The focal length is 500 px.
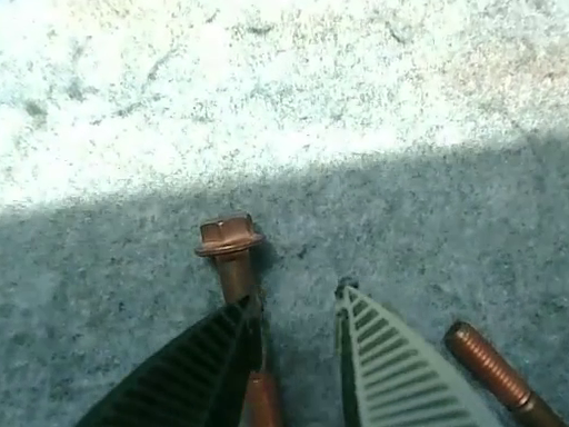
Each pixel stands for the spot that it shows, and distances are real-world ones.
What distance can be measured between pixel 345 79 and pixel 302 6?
26mm

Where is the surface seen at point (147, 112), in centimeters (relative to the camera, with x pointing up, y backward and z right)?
(3.1, -15.5, -4.2)

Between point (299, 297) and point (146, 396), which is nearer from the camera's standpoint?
point (146, 396)

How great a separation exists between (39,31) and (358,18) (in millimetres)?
98

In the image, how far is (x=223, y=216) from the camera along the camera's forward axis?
155 mm

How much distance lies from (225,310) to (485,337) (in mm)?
85

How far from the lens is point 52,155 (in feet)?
0.500

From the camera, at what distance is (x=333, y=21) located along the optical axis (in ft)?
0.526

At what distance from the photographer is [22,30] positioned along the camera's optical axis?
0.507 feet

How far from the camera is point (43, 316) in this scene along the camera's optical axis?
14.9 cm

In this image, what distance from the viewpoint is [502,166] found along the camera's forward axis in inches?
6.33

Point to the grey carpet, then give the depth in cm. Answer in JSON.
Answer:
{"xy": [59, 333], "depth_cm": 14.9}

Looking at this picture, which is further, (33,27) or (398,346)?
(33,27)

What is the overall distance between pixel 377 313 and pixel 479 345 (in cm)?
5.9

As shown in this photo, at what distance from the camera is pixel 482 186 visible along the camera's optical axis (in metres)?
0.160

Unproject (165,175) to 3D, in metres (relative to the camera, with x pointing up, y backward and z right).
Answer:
(0.012, -0.154, -0.037)

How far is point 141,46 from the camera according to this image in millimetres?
156
